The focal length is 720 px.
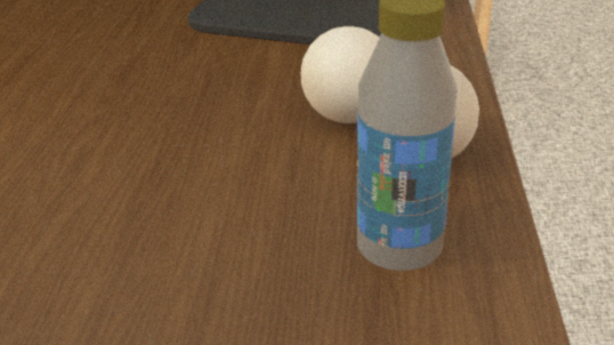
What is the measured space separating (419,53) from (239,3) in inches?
15.22

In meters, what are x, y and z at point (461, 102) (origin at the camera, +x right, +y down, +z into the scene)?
(0.093, -0.042, 0.423)

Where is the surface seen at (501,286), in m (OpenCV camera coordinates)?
(0.101, 0.059, 0.368)

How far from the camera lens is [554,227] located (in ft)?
5.281

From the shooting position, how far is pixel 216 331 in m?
0.351

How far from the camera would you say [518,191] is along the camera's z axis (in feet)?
1.427

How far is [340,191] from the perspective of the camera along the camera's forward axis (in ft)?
1.449

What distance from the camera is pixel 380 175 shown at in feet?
1.153

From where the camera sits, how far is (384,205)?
1.182ft

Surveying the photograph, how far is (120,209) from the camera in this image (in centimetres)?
43.5

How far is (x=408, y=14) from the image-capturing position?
0.309 metres

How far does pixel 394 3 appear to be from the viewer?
1.047ft

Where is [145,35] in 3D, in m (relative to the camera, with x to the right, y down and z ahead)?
(-0.140, -0.120, 0.642)
